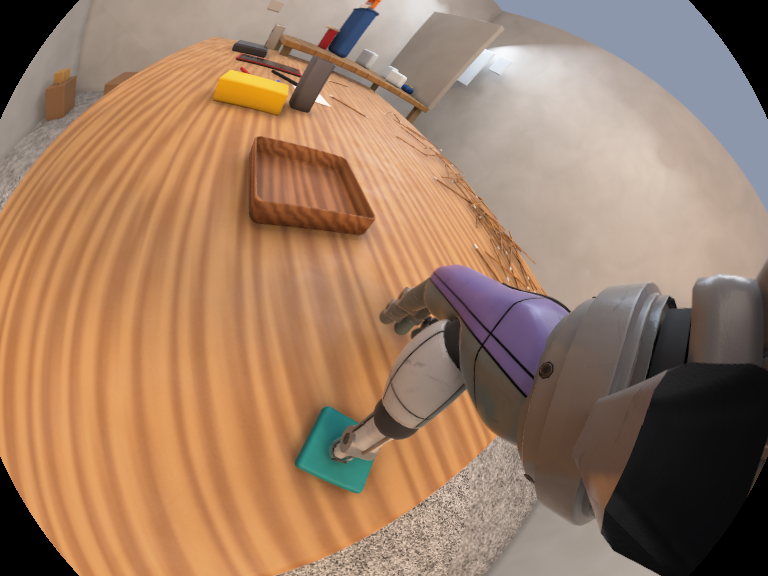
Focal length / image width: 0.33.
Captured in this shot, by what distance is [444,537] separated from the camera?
69.4 centimetres

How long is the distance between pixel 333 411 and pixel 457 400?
0.463ft

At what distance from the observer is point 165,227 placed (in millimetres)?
155

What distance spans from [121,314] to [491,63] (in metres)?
3.203

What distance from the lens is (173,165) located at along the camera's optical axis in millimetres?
187

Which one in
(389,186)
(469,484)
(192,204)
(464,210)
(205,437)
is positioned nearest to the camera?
(205,437)

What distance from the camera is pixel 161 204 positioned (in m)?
0.160

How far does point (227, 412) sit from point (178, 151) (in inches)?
11.53

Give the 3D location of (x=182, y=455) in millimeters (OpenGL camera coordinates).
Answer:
(-116, -96, -89)

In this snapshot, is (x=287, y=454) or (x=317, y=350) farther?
(x=317, y=350)

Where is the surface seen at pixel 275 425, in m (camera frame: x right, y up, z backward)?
(-0.069, -0.088, -0.135)

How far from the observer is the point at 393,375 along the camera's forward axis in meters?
0.096

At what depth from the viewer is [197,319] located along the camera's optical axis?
5.55 inches

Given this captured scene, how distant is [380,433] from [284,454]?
76 mm

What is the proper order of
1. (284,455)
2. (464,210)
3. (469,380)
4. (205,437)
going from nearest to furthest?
(469,380) → (205,437) → (284,455) → (464,210)

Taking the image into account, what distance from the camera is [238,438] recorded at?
0.116 m

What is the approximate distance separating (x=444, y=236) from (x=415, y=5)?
293.5 cm

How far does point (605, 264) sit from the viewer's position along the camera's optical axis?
129.6 cm

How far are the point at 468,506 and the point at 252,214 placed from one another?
1.393 metres

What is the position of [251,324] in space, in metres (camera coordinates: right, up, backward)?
(-0.096, -0.026, -0.165)

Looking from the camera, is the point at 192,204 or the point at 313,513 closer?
the point at 313,513

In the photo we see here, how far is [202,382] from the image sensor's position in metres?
0.122
